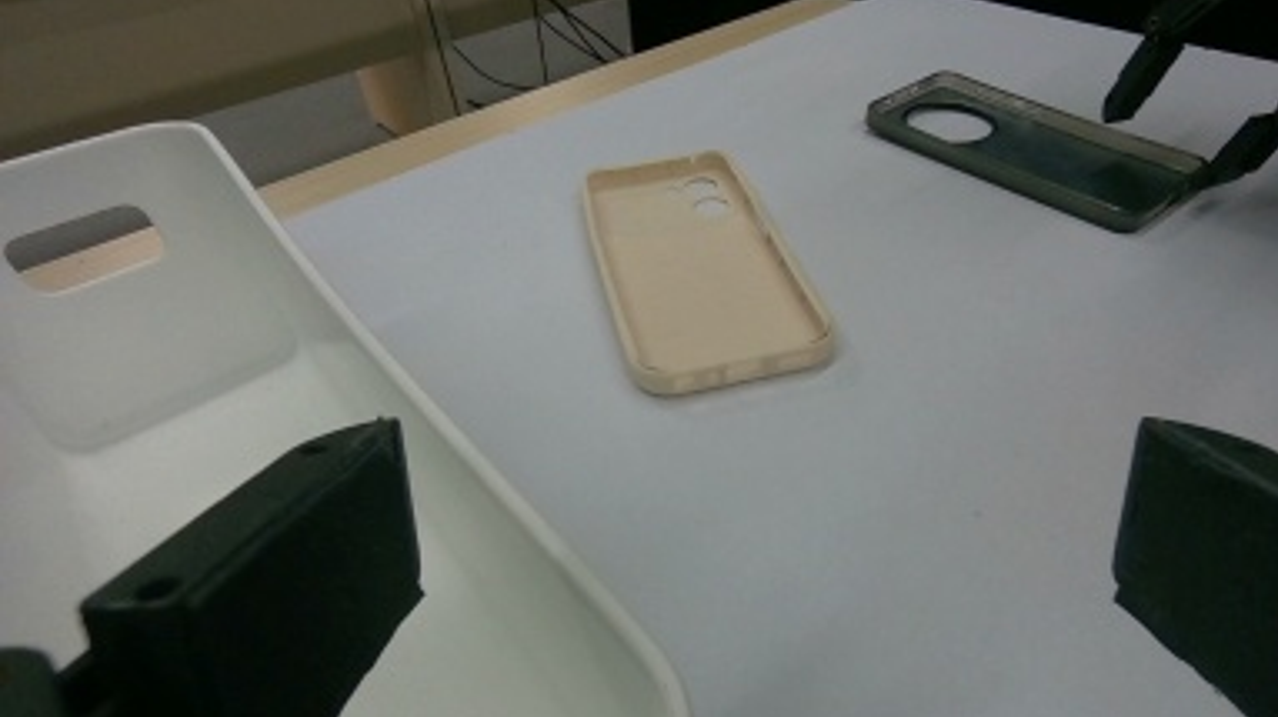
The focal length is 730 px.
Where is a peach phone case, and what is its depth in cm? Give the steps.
Position in the image: (702, 271)
Opposite edges: (609, 298), (782, 245)
Size in the image = sqrt((782 - 609)**2 + (298 - 245)**2) = 181 px
Real size ~ 8.5 cm
Depth = focal length * real size / size in the image = 730 * 8.5 / 181 = 34.3 cm
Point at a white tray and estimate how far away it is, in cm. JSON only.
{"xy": [505, 491], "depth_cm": 11.8}
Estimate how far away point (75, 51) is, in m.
1.259
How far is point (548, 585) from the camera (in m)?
0.125
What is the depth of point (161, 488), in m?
0.247
